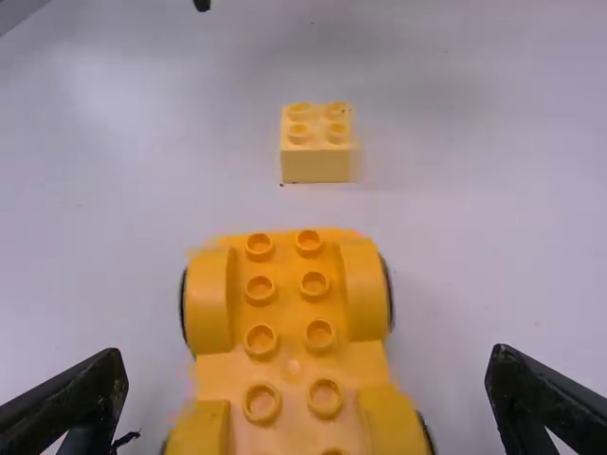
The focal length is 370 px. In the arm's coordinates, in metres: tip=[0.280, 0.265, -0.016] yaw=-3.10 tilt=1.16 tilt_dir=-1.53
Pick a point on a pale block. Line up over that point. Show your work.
Pale block: at (318, 144)
Where the gripper would land: (307, 370)
Offset right in the image ≈ 0.005 m
Offset up in the image ≈ 0.095 m
Image right, in the arm's axes = (cos(yaw), sin(yaw)) = (cos(-3.10), sin(-3.10)) = (-0.999, -0.042)
Image up, in the arm's axes = (-sin(yaw), cos(yaw)) = (0.042, -0.999)
Move = offset right · image right + offset up · image up = 0.005 · (-0.999, -0.042) + 0.095 · (0.042, -0.999) = (-0.001, -0.095) m
Goal = tip + move = (0.280, 0.265) + (-0.001, -0.095) = (0.279, 0.170) m
Distance to move = √((-0.001)² + (-0.095)²) = 0.095 m
Lined up to begin with (within 0.02 m)? 0.095 ≥ 0.02, so no
